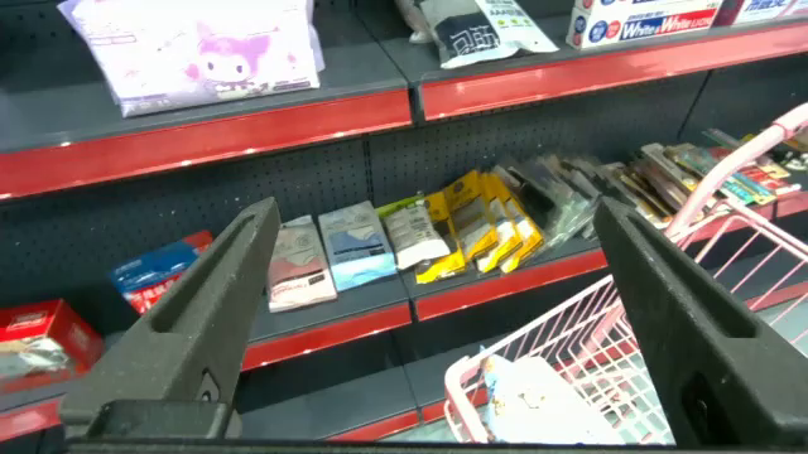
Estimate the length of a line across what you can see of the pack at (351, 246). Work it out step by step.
Real size ~ 11.7 cm
Edges: (326, 254), (386, 236)
Apparent size = sqrt((386 - 326)**2 + (254 - 236)**2) = 63 px
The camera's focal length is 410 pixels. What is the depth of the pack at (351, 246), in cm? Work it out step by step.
Depth = focal length * real size / apparent size = 410 * 11.7 / 63 = 76.1 cm
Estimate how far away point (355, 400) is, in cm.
101.2
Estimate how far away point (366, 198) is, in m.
0.922
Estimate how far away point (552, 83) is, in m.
0.499
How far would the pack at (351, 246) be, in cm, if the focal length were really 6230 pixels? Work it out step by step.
Depth = focal length * real size / apparent size = 6230 * 11.7 / 63 = 1157.0 cm
